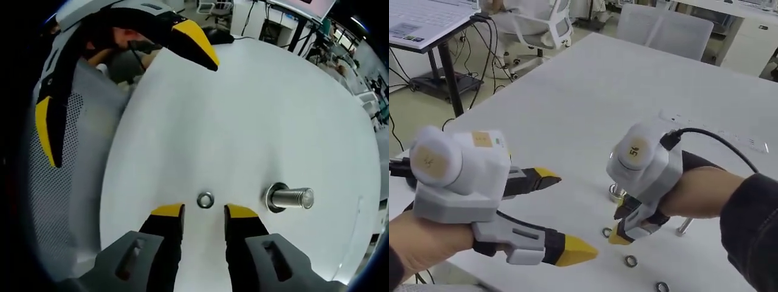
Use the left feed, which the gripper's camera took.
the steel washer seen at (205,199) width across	1.8 centimetres.
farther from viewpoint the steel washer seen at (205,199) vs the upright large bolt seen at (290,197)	The steel washer.
